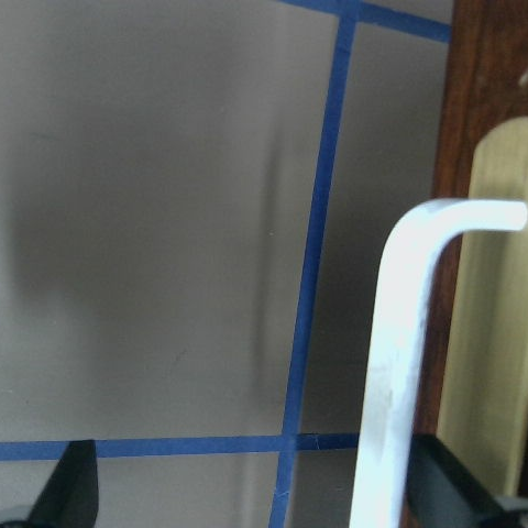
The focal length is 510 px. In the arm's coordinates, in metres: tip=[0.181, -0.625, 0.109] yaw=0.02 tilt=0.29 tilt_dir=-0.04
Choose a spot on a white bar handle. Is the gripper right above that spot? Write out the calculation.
White bar handle: at (433, 222)
Going straight down, the gripper lands at: (171, 348)
Offset right in the picture ≈ 0.033 m
Offset up in the picture ≈ 0.071 m
Picture right, in the arm's axes = (cos(yaw), sin(yaw)) = (cos(0.02), sin(0.02)) = (1.000, 0.020)
Picture up, in the arm's axes = (-sin(yaw), cos(yaw)) = (-0.020, 1.000)
Move = offset right · picture right + offset up · picture up = 0.033 · (1.000, 0.020) + 0.071 · (-0.020, 1.000) = (0.032, 0.072) m
New position = tip + move = (0.181, -0.625) + (0.032, 0.072) = (0.213, -0.553) m
Length of the move = √(0.032² + 0.072²) = 0.079 m
Lined up (within 0.02 m)? 0.079 ≥ 0.02, so no
